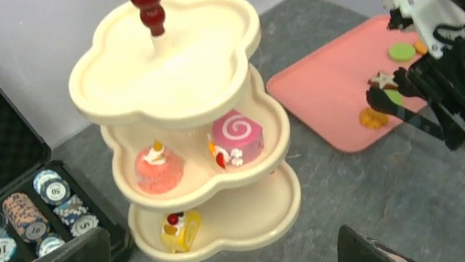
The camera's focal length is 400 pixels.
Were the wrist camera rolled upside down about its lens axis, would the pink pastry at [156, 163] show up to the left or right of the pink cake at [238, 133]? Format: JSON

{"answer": "right"}

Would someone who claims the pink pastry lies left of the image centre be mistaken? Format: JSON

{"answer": "no"}

